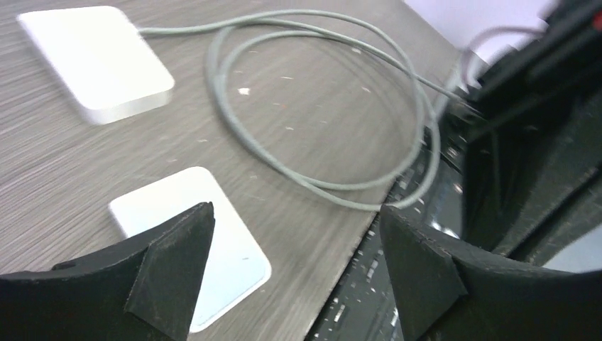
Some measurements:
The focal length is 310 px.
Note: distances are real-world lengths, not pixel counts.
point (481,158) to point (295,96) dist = 23.1 cm
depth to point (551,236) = 12.7 cm
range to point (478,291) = 6.7 cm
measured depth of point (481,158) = 16.4 cm
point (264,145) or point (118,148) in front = Point (118,148)
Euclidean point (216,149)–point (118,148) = 7.7 cm
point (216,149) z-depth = 27.7 cm
